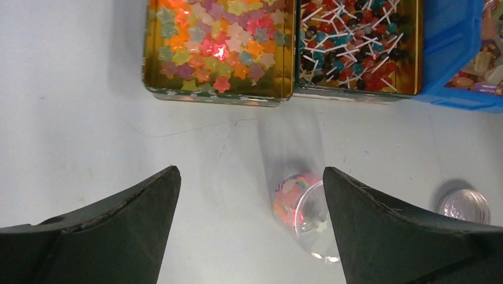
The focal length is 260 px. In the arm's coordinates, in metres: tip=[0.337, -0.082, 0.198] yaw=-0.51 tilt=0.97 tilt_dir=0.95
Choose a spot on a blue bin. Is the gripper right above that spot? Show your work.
Blue bin: at (453, 53)
Spot straight below the gripper: (228, 167)
Offset right in the image: about 0.254 m
Offset up in the image: about 0.133 m
Image right, in the arm's axes = (cos(yaw), sin(yaw)) = (cos(-0.51), sin(-0.51)) = (0.873, -0.488)
Image up, in the arm's axes = (-sin(yaw), cos(yaw)) = (0.488, 0.873)
Move = offset right * image right + offset up * image up = 0.254 * (0.873, -0.488) + 0.133 * (0.488, 0.873) = (0.287, -0.008) m
New position = tip + move = (0.337, -0.082) + (0.287, -0.008) = (0.624, -0.090) m
Length of the move = sqrt(0.287^2 + (-0.008)^2) = 0.287 m
Lined up (within 0.02 m)? 0.287 >= 0.02, so no
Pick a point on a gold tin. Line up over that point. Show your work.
Gold tin: at (220, 44)
Spot straight below the gripper: (228, 167)
Offset right in the image: about -0.013 m
Offset up in the image: about 0.159 m
Image right, in the arm's axes = (cos(yaw), sin(yaw)) = (cos(-0.51), sin(-0.51)) = (0.873, -0.488)
Image up, in the arm's axes = (-sin(yaw), cos(yaw)) = (0.488, 0.873)
Move = offset right * image right + offset up * image up = -0.013 * (0.873, -0.488) + 0.159 * (0.488, 0.873) = (0.066, 0.145) m
New position = tip + move = (0.337, -0.082) + (0.066, 0.145) = (0.403, 0.063) m
Length of the move = sqrt(0.066^2 + 0.145^2) = 0.159 m
Already lined up (within 0.02 m)? 0.159 >= 0.02, so no
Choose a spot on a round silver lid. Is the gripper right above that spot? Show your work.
Round silver lid: at (464, 206)
Spot straight below the gripper: (228, 167)
Offset right in the image: about 0.365 m
Offset up in the image: about -0.061 m
Image right, in the arm's axes = (cos(yaw), sin(yaw)) = (cos(-0.51), sin(-0.51)) = (0.873, -0.488)
Image up, in the arm's axes = (-sin(yaw), cos(yaw)) = (0.488, 0.873)
Move = offset right * image right + offset up * image up = 0.365 * (0.873, -0.488) + (-0.061) * (0.488, 0.873) = (0.289, -0.231) m
New position = tip + move = (0.337, -0.082) + (0.289, -0.231) = (0.626, -0.313) m
Length of the move = sqrt(0.289^2 + (-0.231)^2) = 0.370 m
Lined up (within 0.02 m)? 0.370 >= 0.02, so no
